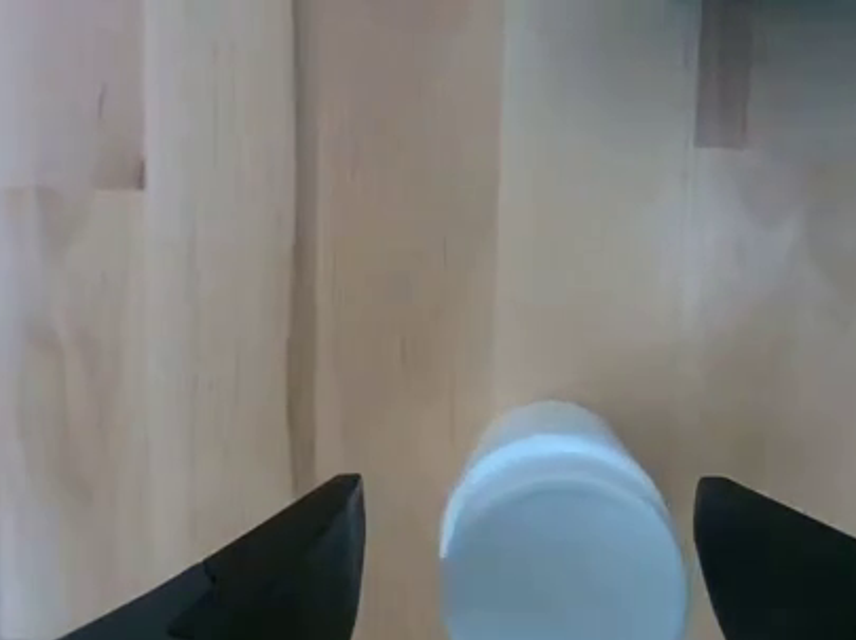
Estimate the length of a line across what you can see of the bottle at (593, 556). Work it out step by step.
True size: about 3.4 cm
Endpoints: (438, 556), (681, 556)
Size in the image = 681 - 438 = 243 px
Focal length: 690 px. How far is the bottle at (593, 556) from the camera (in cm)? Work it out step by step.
Depth = focal length * true size / size in the image = 690 * 3.4 / 243 = 9.7 cm
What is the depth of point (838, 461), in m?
0.160
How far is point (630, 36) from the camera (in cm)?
15.5
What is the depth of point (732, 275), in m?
0.158
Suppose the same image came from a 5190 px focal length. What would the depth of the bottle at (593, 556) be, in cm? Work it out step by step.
Depth = focal length * true size / size in the image = 5190 * 3.4 / 243 = 72.6 cm
